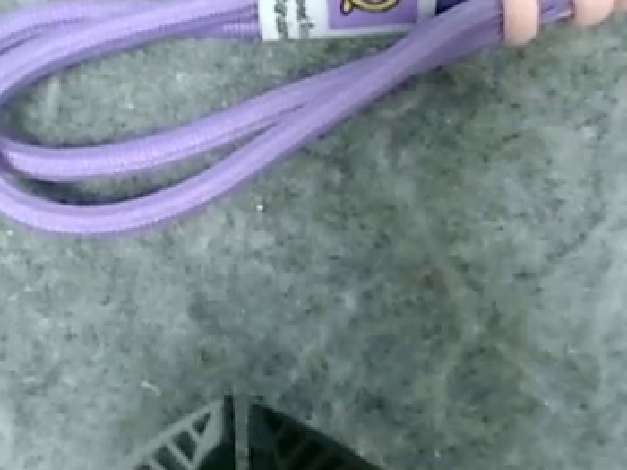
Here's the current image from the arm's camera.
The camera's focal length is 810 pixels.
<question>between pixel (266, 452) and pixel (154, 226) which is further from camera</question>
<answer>That would be pixel (154, 226).</answer>
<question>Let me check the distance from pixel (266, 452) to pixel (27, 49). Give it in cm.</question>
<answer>7.4 centimetres or so.</answer>
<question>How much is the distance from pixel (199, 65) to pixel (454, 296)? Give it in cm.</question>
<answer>Around 5.8 centimetres.</answer>
